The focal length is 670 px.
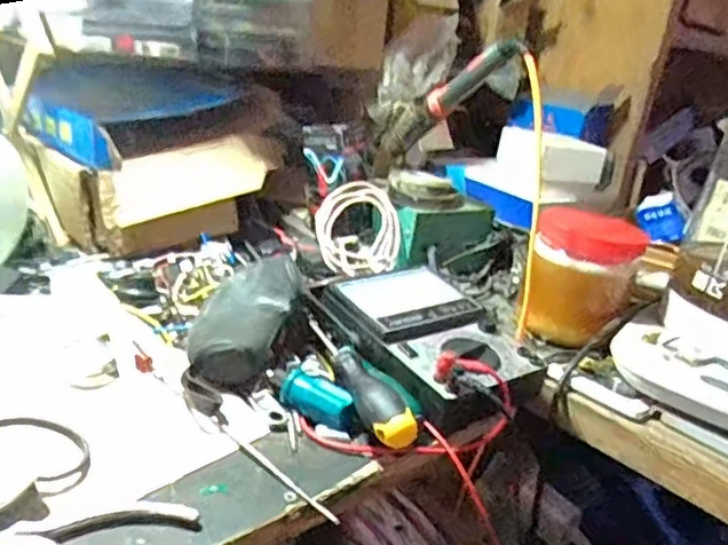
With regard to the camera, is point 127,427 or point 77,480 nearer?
point 77,480

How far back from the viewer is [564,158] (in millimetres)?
797

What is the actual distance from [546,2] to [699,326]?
699mm

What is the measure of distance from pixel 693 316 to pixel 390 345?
0.249 metres

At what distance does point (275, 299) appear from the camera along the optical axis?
1.752 feet

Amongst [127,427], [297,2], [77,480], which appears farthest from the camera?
[297,2]

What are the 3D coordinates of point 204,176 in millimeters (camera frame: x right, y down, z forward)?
(-159, -95, 668)

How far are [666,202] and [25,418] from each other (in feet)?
2.158

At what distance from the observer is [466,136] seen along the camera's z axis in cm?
105.3

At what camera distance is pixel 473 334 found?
1.758 feet

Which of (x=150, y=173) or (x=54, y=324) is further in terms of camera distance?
(x=150, y=173)

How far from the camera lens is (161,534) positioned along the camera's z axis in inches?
14.43

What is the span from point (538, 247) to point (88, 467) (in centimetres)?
39.8

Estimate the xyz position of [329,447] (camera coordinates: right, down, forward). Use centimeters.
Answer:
(-2.4, 11.8, 45.1)

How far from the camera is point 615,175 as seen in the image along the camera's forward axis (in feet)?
3.377

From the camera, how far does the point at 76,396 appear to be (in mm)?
460

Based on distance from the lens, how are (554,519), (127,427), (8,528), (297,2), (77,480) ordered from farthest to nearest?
(297,2) → (554,519) → (127,427) → (77,480) → (8,528)

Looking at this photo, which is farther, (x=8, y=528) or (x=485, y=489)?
(x=485, y=489)

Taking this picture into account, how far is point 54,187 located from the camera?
69.5cm

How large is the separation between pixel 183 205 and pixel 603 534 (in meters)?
0.562

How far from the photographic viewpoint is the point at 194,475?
415mm

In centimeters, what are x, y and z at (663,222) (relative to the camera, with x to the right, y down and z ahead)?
(33.1, -5.5, 73.9)

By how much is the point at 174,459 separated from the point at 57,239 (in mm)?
354
